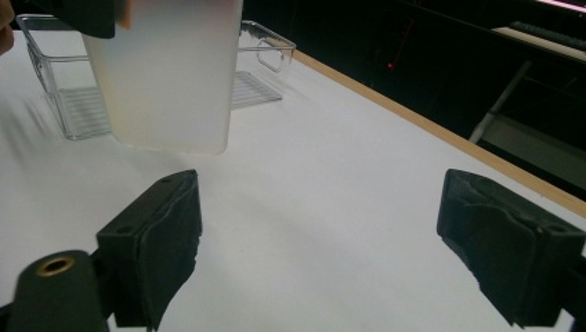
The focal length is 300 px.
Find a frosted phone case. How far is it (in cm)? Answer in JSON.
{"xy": [163, 67], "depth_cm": 15.3}
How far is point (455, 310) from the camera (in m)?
0.210
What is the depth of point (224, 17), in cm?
13.6
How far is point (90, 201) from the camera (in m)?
0.214
